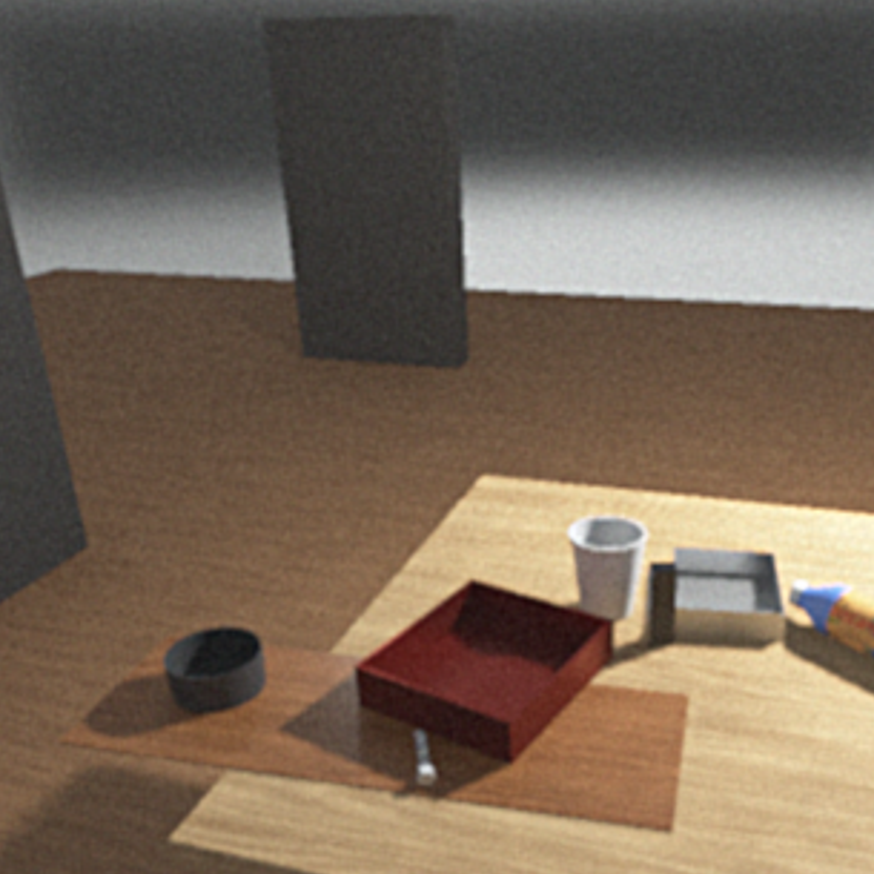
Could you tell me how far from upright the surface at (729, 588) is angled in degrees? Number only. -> 89
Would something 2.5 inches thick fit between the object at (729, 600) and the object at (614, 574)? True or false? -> false
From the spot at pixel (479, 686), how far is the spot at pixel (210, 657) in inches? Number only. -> 11.9
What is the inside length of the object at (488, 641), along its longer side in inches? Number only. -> 8.0
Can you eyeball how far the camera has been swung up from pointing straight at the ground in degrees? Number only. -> 70
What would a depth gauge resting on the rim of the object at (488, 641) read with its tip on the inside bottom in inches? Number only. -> 1.8
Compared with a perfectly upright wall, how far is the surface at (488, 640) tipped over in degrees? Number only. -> 90
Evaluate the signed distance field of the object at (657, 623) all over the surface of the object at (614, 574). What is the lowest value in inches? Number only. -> 1.1
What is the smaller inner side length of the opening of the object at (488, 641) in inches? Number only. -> 7.1
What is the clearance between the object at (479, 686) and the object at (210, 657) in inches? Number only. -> 4.3
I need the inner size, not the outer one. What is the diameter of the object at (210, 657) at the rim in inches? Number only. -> 3.8
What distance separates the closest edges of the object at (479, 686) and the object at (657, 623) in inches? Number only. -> 1.9
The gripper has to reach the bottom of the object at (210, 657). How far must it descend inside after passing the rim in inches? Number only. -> 1.5
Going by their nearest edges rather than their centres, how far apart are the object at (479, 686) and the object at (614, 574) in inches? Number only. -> 2.1
